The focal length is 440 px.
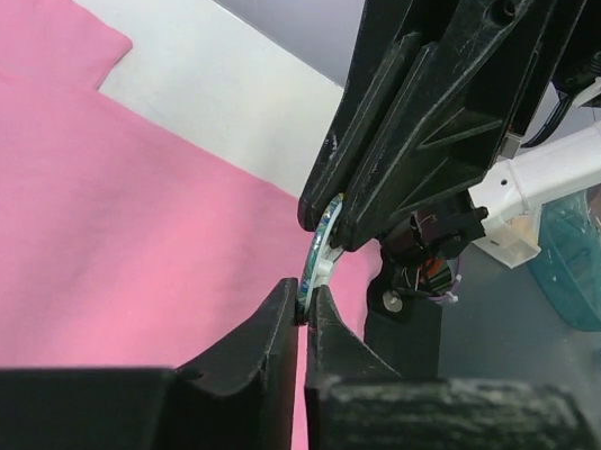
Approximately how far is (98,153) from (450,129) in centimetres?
40.0

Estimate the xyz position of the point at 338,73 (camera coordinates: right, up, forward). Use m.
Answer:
(0.064, 0.254, 0.751)

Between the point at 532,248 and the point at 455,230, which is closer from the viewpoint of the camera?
the point at 455,230

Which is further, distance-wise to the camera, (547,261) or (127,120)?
(547,261)

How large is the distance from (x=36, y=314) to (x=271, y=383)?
1.216ft

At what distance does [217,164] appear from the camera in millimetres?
523

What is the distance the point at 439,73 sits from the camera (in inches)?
5.19

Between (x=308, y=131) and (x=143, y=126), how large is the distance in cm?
22.7

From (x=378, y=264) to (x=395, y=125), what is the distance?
0.438m

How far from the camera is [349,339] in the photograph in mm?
95

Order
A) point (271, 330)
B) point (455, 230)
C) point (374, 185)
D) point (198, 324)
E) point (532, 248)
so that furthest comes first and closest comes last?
point (532, 248) → point (455, 230) → point (198, 324) → point (374, 185) → point (271, 330)

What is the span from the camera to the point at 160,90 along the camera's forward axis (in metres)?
0.534

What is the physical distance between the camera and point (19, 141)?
16.81 inches

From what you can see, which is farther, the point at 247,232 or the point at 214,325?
the point at 247,232

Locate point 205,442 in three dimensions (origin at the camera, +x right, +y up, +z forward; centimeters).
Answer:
(-0.9, -2.1, 4.1)

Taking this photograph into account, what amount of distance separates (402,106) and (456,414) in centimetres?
11.5

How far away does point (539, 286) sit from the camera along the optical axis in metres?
0.723

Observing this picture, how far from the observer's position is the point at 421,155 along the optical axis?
0.146 metres

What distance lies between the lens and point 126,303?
1.332 feet

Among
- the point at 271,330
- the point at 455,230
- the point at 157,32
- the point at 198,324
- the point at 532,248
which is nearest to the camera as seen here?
the point at 271,330

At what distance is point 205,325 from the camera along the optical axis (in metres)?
0.430

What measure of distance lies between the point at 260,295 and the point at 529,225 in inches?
17.61

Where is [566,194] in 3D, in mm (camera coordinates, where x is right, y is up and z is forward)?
(273, 32, 442)
